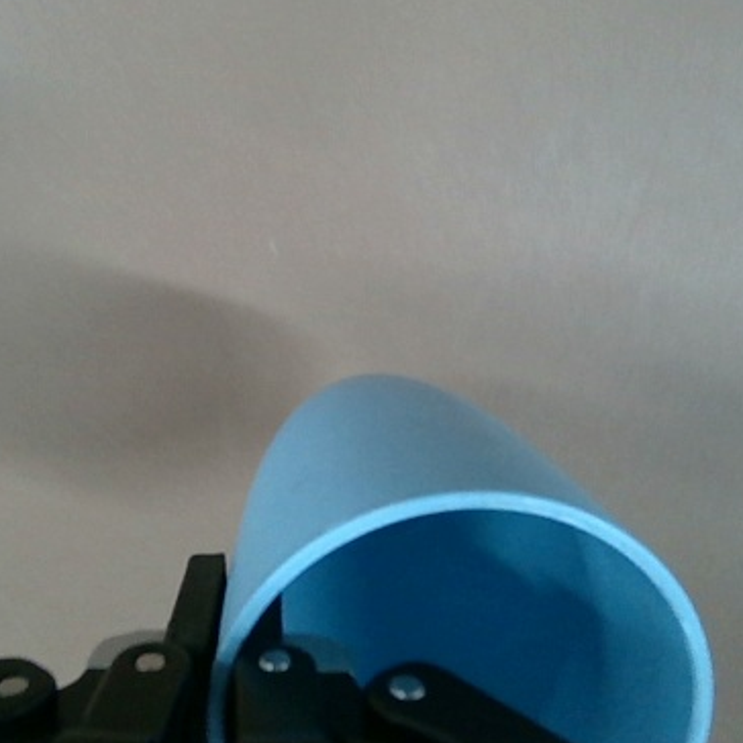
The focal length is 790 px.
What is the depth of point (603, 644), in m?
0.152
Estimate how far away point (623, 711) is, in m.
0.140
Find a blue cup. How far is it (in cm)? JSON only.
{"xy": [505, 603], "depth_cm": 18.5}
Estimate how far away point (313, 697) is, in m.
0.110
